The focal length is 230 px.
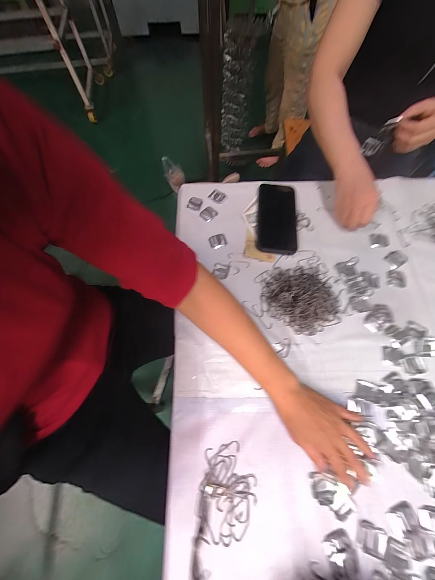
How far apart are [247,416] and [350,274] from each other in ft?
1.04

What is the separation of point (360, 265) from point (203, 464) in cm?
43.7

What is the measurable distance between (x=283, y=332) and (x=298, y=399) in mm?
109

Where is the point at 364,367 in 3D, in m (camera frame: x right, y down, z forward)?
(0.244, 0.129, 0.377)

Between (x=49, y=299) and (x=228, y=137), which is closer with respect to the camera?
(x=49, y=299)

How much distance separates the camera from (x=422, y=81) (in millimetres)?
476

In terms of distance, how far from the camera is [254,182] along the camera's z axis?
1.683ft

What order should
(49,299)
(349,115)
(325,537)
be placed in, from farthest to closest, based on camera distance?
(349,115), (325,537), (49,299)

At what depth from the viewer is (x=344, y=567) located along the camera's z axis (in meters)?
0.28

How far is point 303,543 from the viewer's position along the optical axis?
0.970 feet

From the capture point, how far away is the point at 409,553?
11.42 inches

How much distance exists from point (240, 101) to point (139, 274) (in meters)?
1.53

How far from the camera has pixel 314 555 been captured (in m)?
0.29

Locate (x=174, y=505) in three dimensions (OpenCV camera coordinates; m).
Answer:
(-0.057, 0.291, 0.306)

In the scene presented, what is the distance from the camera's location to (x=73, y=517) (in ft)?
3.01

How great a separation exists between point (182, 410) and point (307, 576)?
0.25 meters

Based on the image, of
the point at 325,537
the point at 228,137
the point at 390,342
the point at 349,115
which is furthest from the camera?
the point at 228,137

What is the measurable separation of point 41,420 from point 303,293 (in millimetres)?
431

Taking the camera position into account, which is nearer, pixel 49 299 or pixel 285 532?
pixel 49 299

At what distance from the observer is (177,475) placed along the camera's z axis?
32.0 centimetres

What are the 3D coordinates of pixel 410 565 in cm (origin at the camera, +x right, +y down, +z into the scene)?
(24.2, 34.7, 28.5)

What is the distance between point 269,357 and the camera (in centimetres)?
31.5
